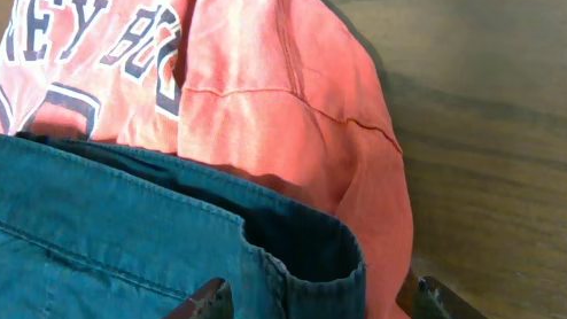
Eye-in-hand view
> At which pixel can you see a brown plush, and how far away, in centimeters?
I don't see a brown plush.
> How far does the arm still need to advance before the fingertips are even with the red shirt at 286,85? Tell me briefly.
7.9 cm from the fingertips.
